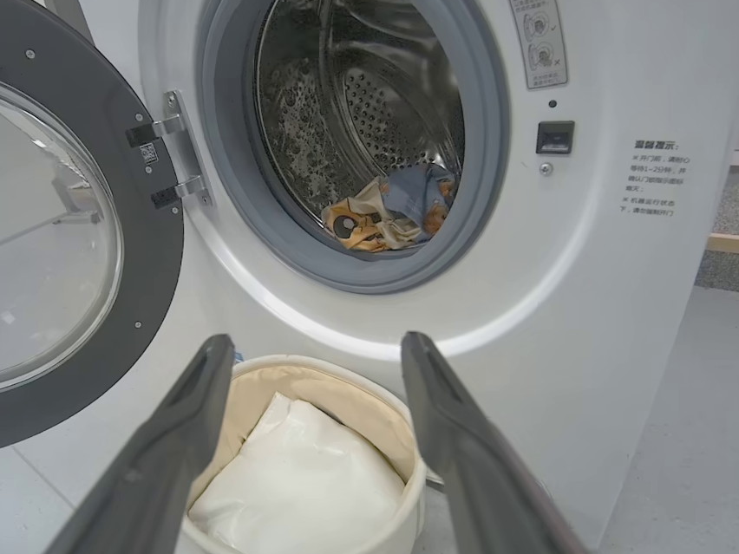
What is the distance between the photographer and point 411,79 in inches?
28.05

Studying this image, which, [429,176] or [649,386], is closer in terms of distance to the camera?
[649,386]

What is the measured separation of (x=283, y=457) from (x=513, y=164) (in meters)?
0.455

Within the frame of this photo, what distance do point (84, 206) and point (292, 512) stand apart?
0.430 m

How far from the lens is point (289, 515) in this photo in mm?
497

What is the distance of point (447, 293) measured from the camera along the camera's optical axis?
444 mm

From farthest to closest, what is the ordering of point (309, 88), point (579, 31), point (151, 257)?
point (309, 88) > point (151, 257) > point (579, 31)

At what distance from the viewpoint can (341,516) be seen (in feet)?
1.611

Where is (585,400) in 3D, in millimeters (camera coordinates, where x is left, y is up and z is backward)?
(-190, -110, -400)

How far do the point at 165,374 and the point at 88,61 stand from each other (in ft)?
2.038

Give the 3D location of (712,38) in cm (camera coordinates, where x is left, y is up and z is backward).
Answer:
(-18.3, 12.8, -24.4)

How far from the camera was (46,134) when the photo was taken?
38.8 cm

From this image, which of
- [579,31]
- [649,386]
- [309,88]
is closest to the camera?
[579,31]

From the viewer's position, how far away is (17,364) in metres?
0.418

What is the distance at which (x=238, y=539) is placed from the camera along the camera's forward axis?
1.518 ft

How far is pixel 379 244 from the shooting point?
551mm

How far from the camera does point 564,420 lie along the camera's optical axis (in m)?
0.423

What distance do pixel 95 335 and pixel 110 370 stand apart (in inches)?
2.07

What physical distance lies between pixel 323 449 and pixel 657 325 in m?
0.399

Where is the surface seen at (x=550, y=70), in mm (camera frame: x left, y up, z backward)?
(-120, 138, -302)

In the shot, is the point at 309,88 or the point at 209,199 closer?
the point at 209,199

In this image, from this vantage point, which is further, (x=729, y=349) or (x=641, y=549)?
(x=729, y=349)

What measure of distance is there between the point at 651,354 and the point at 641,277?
0.223 feet
